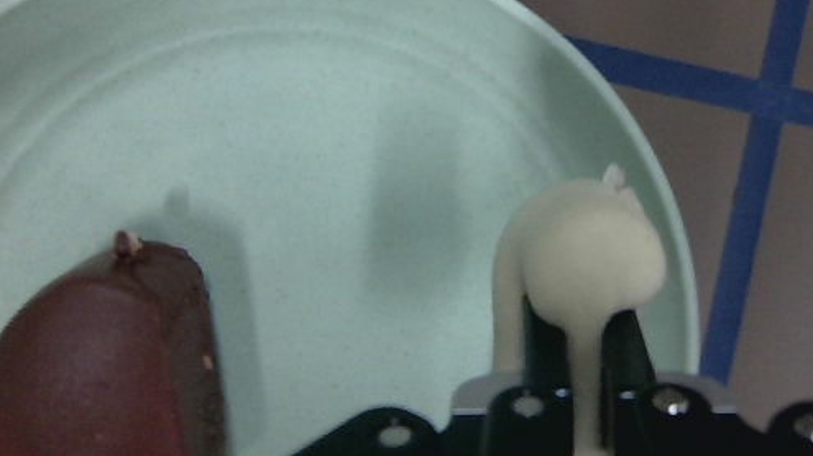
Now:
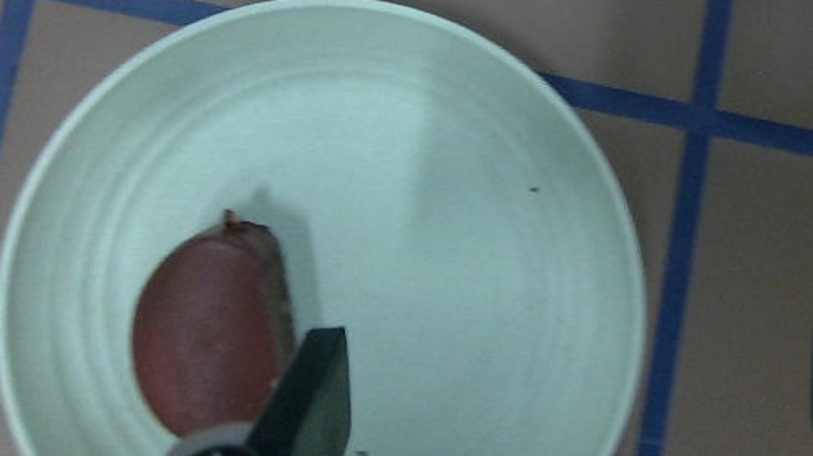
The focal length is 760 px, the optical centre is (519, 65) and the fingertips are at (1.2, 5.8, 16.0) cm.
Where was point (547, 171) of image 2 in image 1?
[573, 170]
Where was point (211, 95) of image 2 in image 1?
[103, 65]
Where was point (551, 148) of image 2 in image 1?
[581, 140]
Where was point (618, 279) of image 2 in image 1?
[668, 320]
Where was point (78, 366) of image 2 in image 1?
out of view
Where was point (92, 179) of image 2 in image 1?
out of view
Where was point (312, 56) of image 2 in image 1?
[251, 10]
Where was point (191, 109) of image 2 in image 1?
[75, 83]
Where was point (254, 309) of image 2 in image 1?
[155, 380]
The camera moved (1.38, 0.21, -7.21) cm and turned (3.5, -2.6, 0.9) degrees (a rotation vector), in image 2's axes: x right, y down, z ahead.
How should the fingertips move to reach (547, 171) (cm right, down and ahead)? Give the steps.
In image 1: (573, 170)
Lens distortion: small
Corrected for the turn = (573, 170) rotated by (-3.5, 2.6, -0.9) degrees = (611, 217)
Disparity in x = 611 - 547 = 64 px
Pixels from centre = 611 - 519 = 92 px
Depth = (focal length × move right - pixels from centre × move ahead) / disparity = (760 × 1.38 - 92 × (-7.21)) / 64 = (1048.8 - (-663.32)) / 64 = 1712.12 / 64 = 26.8 cm
Right of the camera = (x - centre x) × depth / focal length = (547 - 519) × 26.8 / 760 = 1.0 cm
Down from the camera = (y - centre y) × depth / focal length = (171 - 65) × 26.8 / 760 = 3.7 cm
From the fingertips = (right, down, depth) - fingertips = (1.0, 3.7, 26.8) - (1.2, 5.8, 16.0) = (-0.2, -2.1, 10.8) cm
Between the fingers? no
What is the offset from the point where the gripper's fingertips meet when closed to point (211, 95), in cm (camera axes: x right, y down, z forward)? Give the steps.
In image 1: (103, 65)
Lens distortion: small
Corrected for the turn = (103, 65) rotated by (-3.5, 2.6, -0.9) degrees = (146, 117)
Disparity in x = 146 - 211 = -65 px
Pixels from centre = 146 - 519 = -373 px
Depth = (focal length × move right - pixels from centre × move ahead) / disparity = (760 × 1.38 - (-373) × (-7.21)) / (-65) = (1048.8 - 2689.33) / (-65) = -1640.53 / (-65) = 25.2 cm
Right of the camera = (x - centre x) × depth / focal length = (211 - 519) × 25.2 / 760 = -10.2 cm
Down from the camera = (y - centre y) × depth / focal length = (95 - 65) × 25.2 / 760 = 1.0 cm
From the fingertips = (right, down, depth) - fingertips = (-10.2, 1.0, 25.2) - (1.2, 5.8, 16.0) = (-11.4, -4.8, 9.2) cm
Between the fingers? no
